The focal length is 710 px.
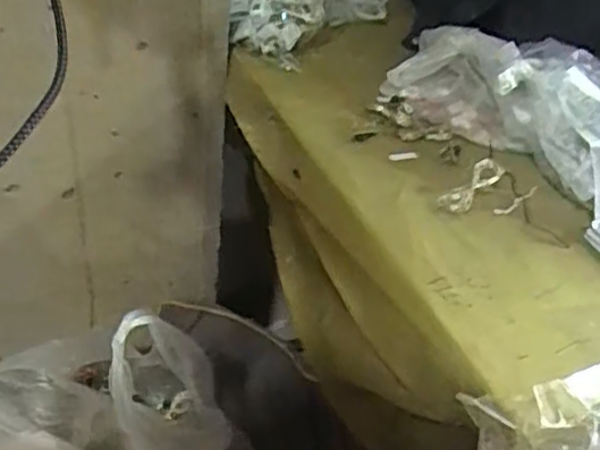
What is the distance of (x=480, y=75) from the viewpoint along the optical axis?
0.671 metres

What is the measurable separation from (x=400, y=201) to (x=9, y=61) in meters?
0.363

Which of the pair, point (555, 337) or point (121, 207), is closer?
point (555, 337)

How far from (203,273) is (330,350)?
0.282m

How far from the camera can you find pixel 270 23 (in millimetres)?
756

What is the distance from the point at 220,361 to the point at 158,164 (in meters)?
0.251

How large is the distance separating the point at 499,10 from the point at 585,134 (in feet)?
0.658

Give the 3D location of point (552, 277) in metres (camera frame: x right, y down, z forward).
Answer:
(0.173, 0.036, 0.494)

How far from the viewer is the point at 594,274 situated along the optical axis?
1.657 ft

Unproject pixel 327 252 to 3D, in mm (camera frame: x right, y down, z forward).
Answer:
(20, 21, 537)

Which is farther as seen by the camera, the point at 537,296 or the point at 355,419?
the point at 355,419

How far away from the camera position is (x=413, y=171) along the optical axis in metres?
0.586

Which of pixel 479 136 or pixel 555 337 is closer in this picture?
pixel 555 337

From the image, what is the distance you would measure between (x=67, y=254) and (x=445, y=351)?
0.470 metres

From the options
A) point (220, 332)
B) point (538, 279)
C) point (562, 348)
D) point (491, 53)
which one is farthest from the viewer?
point (220, 332)

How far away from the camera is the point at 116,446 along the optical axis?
0.729m

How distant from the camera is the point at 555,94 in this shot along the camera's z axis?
1.886 feet

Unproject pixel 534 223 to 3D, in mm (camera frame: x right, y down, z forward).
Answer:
(176, -1, 540)

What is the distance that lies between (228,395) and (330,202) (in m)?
0.373

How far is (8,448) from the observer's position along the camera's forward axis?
675 mm

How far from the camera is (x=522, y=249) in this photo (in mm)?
513

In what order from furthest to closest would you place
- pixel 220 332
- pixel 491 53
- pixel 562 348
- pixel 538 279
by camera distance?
pixel 220 332 → pixel 491 53 → pixel 538 279 → pixel 562 348

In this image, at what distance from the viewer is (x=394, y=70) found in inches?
27.31
